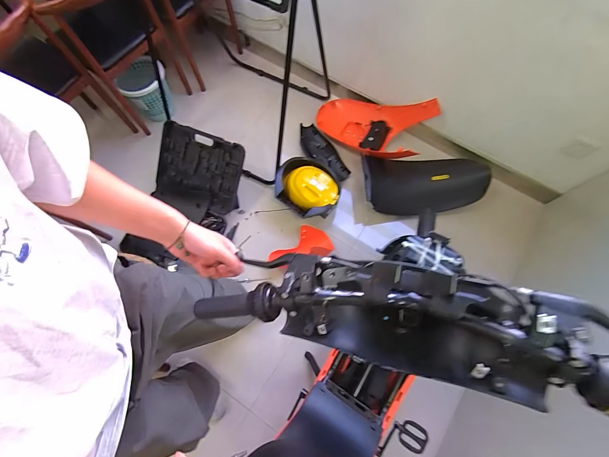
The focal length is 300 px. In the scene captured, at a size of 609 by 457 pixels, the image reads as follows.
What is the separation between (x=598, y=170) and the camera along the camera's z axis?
3.892 feet

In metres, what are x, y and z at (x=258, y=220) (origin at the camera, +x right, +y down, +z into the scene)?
(-0.219, -0.039, 1.407)

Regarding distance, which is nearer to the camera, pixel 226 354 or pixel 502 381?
pixel 502 381

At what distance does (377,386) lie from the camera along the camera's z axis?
1.018 m

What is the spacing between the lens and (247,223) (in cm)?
141.0

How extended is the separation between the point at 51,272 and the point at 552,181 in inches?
67.50

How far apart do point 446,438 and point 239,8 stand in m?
2.089

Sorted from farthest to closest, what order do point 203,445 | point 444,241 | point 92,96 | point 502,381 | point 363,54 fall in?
point 92,96, point 363,54, point 203,445, point 444,241, point 502,381

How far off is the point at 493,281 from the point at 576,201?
1.379 metres

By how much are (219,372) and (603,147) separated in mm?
1743

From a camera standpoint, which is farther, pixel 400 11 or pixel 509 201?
pixel 509 201

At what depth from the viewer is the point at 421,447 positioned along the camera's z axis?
861mm

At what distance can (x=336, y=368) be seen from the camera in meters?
1.023

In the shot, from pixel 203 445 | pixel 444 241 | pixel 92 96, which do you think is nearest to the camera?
pixel 444 241

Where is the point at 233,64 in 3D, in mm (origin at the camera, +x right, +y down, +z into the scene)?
(-399, -915, 1660)

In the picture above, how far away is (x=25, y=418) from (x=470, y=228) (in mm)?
1860

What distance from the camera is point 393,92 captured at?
4.905ft

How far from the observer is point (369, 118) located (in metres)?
1.507

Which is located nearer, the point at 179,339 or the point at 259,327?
the point at 179,339

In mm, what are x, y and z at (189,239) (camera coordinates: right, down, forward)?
(-177, 18, 458)

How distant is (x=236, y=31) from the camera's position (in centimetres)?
165.0

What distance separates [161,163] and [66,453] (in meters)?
1.314

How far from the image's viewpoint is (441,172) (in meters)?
1.361
